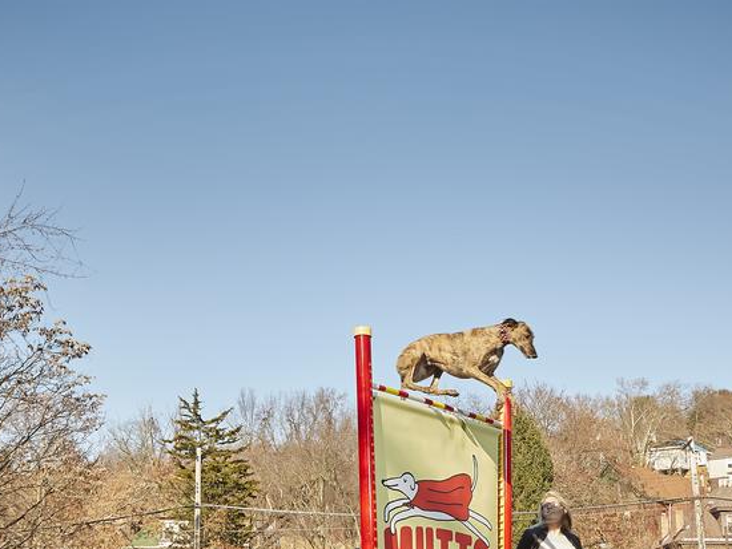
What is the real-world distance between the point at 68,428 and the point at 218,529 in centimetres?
1949

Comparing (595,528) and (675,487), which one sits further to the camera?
(675,487)

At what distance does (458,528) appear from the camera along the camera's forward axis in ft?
23.2

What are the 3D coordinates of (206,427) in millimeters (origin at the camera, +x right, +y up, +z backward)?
(-6628, -6495, -42213)

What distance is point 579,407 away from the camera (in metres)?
57.6

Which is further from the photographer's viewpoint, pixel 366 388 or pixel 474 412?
pixel 474 412

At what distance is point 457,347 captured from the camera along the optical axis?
821cm

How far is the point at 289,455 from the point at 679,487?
2648 cm

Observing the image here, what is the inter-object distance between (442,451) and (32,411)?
988 cm

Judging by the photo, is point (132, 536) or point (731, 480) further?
point (731, 480)

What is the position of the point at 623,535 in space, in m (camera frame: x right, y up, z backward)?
(11.70, -11.88, -43.38)

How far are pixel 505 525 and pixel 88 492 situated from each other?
11450mm

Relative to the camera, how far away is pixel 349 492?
158 ft

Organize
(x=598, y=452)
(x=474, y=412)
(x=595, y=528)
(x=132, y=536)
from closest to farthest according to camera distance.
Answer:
1. (x=474, y=412)
2. (x=132, y=536)
3. (x=595, y=528)
4. (x=598, y=452)

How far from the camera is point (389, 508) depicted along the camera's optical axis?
645 cm

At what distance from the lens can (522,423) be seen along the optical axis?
38.6m

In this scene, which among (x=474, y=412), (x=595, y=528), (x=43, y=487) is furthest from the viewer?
(x=595, y=528)

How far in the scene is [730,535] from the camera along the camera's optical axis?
46751mm

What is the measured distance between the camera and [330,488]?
48294 millimetres

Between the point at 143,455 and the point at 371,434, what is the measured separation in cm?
4288

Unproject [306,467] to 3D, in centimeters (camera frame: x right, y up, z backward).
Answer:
(-291, -968, -4942)

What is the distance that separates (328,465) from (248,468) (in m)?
7.15

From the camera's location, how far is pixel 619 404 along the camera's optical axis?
66.3m
